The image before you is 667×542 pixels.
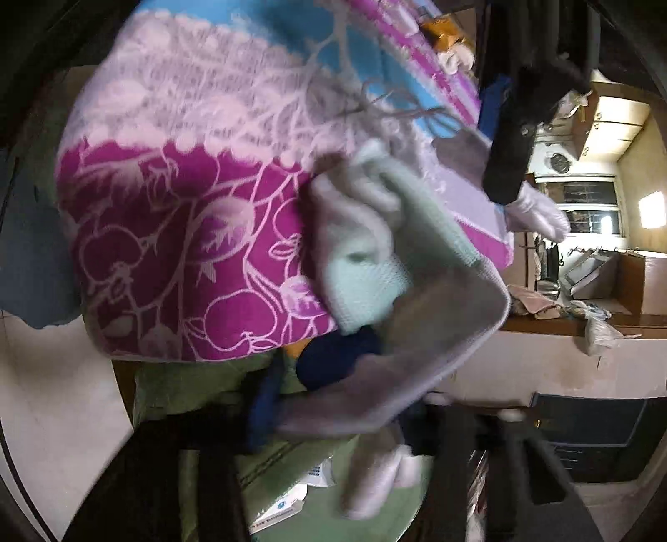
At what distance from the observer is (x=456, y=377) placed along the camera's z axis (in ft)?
4.422

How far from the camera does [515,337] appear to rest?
1.079m

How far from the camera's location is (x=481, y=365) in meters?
1.232

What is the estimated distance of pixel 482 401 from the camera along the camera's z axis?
122.3 cm

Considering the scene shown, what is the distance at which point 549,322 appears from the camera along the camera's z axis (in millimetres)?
956

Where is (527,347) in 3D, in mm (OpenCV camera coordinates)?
(1026, 327, 1027)

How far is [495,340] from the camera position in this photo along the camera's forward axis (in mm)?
1164

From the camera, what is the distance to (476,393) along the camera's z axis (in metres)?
1.252

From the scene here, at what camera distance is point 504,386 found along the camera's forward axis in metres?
1.123
